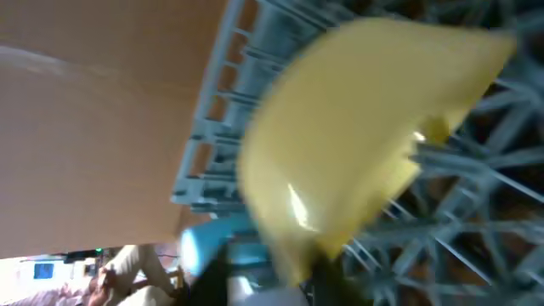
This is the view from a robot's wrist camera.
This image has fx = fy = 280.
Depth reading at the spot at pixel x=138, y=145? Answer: 54.7 cm
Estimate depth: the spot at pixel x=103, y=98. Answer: 47.1 cm
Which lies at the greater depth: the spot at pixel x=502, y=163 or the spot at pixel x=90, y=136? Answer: the spot at pixel x=90, y=136
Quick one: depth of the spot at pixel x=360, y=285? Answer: 24.1 cm
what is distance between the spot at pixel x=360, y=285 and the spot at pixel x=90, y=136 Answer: 50.0 cm
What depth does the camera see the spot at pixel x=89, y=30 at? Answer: 41.3 cm
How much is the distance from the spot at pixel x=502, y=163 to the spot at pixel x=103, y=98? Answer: 54.0 cm
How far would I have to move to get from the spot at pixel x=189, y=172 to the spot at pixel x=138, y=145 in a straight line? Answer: 21.3 cm
